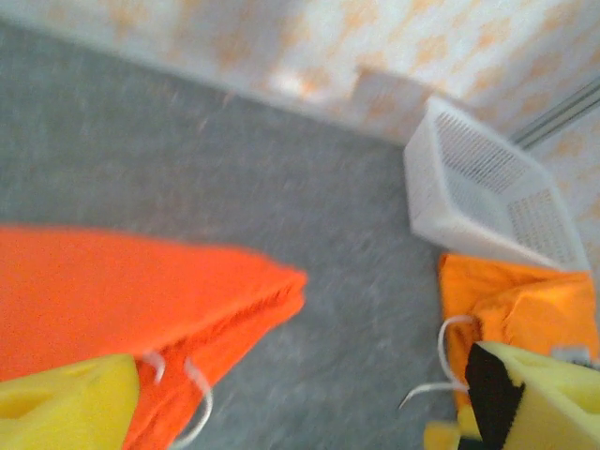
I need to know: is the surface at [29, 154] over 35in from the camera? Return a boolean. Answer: false
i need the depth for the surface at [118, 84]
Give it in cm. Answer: approximately 45.2cm
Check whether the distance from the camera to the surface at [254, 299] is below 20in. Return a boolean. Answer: true
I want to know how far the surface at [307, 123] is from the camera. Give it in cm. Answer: approximately 59.9cm
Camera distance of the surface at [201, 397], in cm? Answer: approximately 32.6cm
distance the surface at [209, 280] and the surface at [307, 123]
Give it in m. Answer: approximately 0.351m
